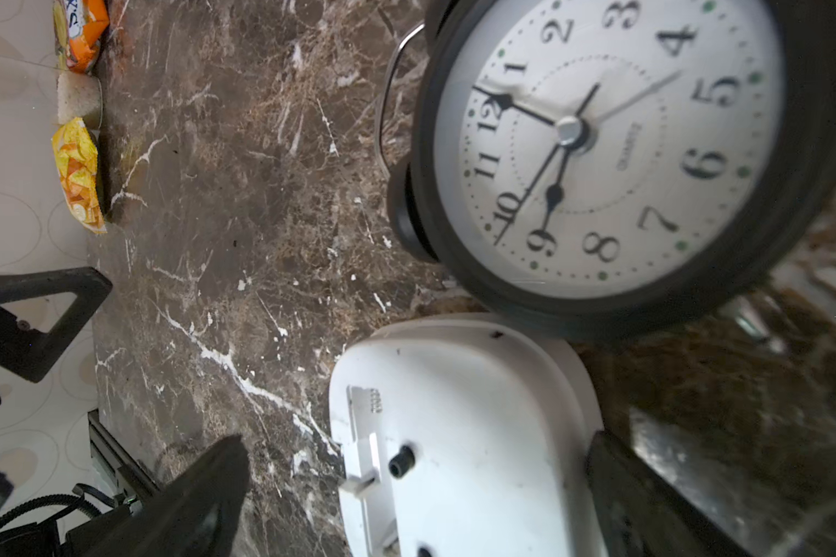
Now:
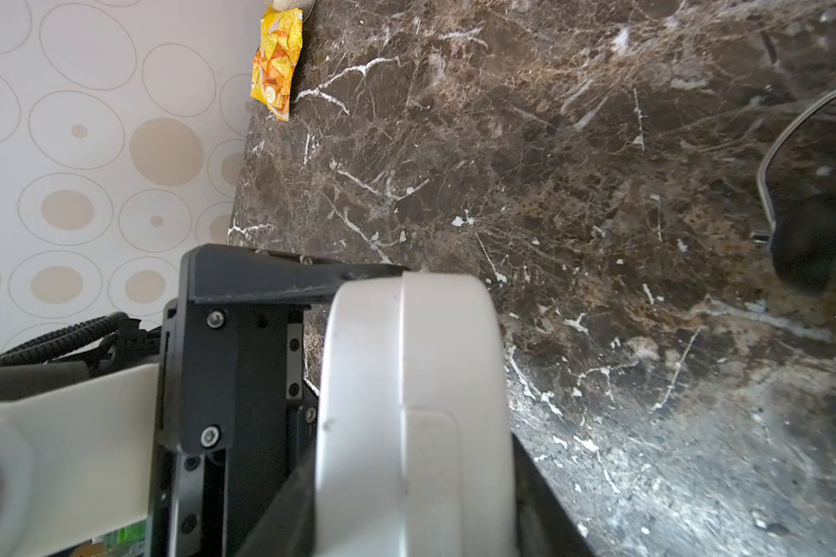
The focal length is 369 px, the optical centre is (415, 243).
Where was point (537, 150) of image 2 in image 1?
[273, 187]
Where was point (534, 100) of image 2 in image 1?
[259, 138]
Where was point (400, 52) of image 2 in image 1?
[166, 129]
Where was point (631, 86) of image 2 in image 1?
[314, 97]
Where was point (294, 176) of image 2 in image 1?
[126, 288]
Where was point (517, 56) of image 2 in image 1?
[239, 100]
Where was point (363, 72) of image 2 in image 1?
[147, 160]
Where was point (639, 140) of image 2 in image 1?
[333, 147]
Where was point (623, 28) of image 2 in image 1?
[295, 43]
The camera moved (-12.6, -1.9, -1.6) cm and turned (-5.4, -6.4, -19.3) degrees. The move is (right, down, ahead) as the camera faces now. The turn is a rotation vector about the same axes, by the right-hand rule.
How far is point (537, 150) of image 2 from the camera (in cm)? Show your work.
Same point in image 1: (273, 187)
Lens distortion: small
Without the rotation = (273, 187) rotated by (5.4, 6.4, 19.3) degrees = (347, 117)
Parallax in x = 347 − 537 = -190 px
Pixels from centre = 347 − 415 = -68 px
Depth = (focal length × move right − pixels from centre × move ahead) ÷ parallax = (369 × (-12.6) − (-68) × (-1.6)) ÷ (-190) = (-4649.4 − 108.8) ÷ (-190) = -4758.2 ÷ (-190) = 25.0 cm
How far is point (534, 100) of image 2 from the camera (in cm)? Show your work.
Same point in image 1: (259, 138)
Lens distortion: small, but non-square pixels can throw off triangulation
Depth by eye ≈ 25.3 cm
